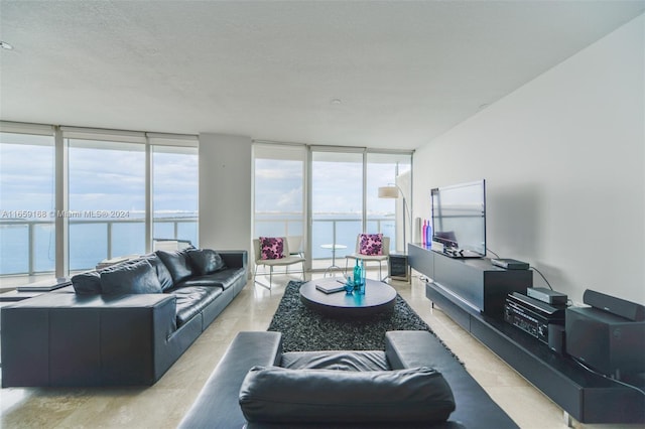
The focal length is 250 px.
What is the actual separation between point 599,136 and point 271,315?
11.2 ft

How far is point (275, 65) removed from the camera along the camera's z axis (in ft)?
7.43

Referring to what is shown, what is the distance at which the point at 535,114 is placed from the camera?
8.13 feet

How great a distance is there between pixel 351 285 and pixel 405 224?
2949mm

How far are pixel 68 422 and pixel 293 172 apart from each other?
4149mm

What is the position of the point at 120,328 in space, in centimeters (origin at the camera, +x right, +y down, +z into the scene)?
(-137, 77, 170)

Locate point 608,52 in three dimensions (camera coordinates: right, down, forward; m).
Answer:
(2.14, -1.21, 1.88)

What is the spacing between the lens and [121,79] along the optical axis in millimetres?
2535

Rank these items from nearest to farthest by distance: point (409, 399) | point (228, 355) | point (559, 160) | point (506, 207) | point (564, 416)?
1. point (409, 399)
2. point (228, 355)
3. point (564, 416)
4. point (559, 160)
5. point (506, 207)

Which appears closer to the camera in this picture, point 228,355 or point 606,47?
point 228,355

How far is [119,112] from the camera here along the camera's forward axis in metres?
3.40

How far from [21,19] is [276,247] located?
3.47m

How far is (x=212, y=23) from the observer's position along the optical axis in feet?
5.82

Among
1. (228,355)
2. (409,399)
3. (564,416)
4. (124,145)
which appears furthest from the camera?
(124,145)

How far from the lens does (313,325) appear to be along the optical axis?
8.69 ft

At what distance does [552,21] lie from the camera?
68.1 inches

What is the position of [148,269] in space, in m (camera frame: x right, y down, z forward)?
(-1.65, 0.52, 2.38)

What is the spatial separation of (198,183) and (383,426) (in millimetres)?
4509

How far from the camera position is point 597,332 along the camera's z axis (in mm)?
1424

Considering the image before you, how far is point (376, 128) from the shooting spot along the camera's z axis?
3.96 metres

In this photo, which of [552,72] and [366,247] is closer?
[552,72]

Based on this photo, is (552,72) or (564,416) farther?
(552,72)

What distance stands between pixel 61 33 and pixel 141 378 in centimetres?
260
